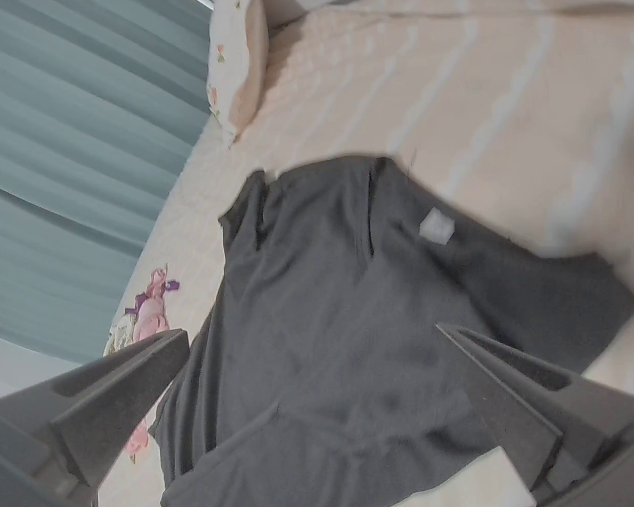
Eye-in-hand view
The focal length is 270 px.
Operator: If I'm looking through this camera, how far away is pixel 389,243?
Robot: around 185 millimetres
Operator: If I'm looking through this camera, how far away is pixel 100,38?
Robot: around 808 millimetres
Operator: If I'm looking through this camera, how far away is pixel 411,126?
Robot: around 210 millimetres
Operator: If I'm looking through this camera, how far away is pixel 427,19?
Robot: around 212 millimetres
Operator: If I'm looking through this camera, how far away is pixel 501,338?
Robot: around 113 millimetres
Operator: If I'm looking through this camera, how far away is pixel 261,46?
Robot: around 468 millimetres
